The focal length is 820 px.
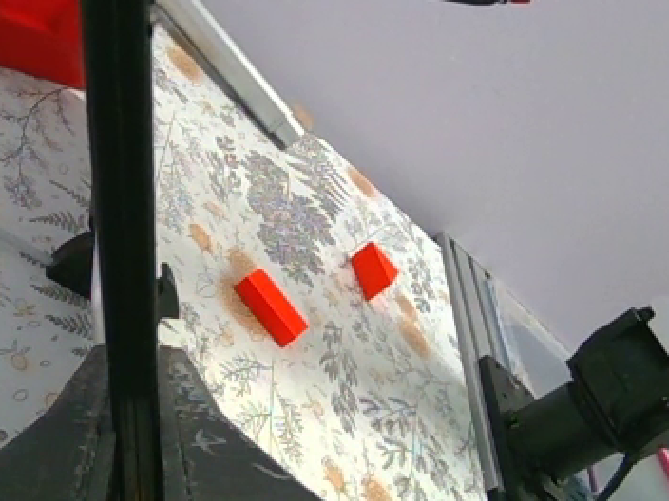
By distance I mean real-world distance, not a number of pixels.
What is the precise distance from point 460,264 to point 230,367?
0.507 m

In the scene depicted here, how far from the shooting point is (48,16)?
52.7 cm

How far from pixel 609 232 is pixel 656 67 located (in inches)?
7.31

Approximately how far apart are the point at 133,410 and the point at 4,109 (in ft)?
1.332

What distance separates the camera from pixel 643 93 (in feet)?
2.921

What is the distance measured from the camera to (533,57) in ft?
2.840

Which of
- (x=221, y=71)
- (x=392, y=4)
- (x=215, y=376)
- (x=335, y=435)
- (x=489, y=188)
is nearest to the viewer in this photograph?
(x=215, y=376)

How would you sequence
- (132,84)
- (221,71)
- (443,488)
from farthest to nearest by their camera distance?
(221,71)
(443,488)
(132,84)

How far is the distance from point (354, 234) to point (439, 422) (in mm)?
191

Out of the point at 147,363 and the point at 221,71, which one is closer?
the point at 147,363

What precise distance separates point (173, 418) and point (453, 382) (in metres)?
0.619

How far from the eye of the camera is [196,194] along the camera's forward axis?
568 mm

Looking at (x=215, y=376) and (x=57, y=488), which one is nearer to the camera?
(x=57, y=488)

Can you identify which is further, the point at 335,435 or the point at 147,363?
the point at 335,435

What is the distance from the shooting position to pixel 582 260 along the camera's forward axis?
993 millimetres

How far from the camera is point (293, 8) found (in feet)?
2.702

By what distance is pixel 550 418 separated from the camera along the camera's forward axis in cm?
68.2

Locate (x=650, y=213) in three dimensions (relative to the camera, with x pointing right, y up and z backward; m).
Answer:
(0.327, 0.039, -0.962)

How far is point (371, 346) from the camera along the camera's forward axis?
0.630m

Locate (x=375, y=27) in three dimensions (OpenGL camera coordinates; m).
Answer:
(0.036, 0.220, -0.838)

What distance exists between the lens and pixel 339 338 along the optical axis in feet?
1.961

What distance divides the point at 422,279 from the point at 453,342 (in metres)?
0.078

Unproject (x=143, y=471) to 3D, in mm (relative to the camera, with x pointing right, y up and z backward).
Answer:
(-24, -28, -99)
